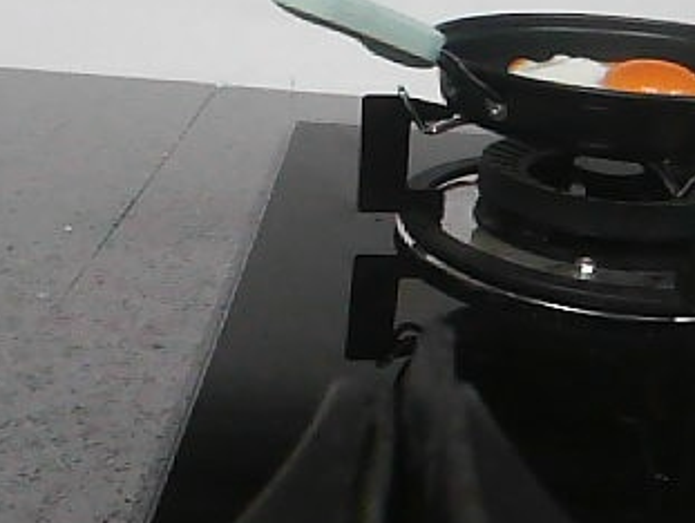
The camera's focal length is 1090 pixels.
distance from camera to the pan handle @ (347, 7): 34.9 cm.
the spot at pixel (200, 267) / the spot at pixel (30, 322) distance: 7.6 cm.
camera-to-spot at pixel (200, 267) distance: 43.4 cm.
